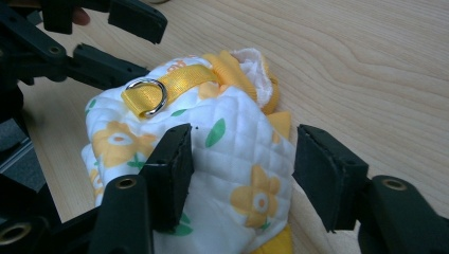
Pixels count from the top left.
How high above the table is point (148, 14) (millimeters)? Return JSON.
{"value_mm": 64}

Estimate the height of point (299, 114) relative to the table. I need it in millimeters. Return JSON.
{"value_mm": 0}

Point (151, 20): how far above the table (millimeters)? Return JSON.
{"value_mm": 60}

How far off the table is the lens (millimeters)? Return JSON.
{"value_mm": 151}

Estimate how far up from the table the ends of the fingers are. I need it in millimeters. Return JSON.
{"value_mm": 51}

